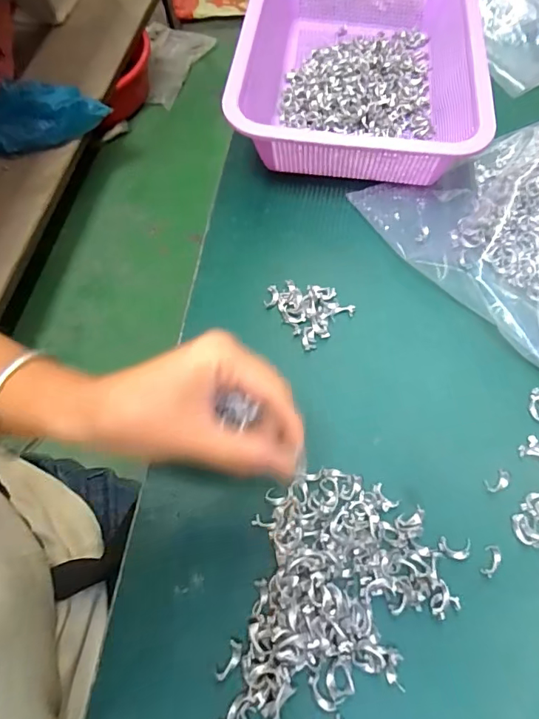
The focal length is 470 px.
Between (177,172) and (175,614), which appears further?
(177,172)

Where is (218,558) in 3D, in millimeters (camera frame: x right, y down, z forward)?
(-29, 119, 327)

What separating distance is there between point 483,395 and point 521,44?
426 mm

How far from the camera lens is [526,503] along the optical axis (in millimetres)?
321

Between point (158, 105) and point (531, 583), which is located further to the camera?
point (158, 105)

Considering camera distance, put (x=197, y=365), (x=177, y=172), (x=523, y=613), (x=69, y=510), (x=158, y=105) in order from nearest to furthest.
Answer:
(x=197, y=365), (x=523, y=613), (x=69, y=510), (x=177, y=172), (x=158, y=105)

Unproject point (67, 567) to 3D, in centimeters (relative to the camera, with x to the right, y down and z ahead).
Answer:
(-14.3, 14.4, 39.4)

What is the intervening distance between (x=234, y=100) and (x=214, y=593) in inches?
13.55

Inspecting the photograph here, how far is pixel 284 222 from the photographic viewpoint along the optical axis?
0.413 metres

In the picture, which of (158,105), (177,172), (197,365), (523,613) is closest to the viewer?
(197,365)

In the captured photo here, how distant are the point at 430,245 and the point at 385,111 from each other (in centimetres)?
15.3

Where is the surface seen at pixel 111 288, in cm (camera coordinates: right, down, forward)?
(-36.9, -18.1, 115.7)

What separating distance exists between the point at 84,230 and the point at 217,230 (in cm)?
102.1

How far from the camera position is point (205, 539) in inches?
13.10

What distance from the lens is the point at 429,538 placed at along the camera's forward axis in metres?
0.319

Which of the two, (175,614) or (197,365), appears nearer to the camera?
(197,365)

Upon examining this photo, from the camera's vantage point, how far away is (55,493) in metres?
0.443

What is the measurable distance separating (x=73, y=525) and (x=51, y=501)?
28 millimetres

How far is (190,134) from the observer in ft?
4.420

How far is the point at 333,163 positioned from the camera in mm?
390

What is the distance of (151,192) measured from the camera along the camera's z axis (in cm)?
127.5

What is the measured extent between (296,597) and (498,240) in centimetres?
31.3

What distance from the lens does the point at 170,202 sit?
1232 millimetres
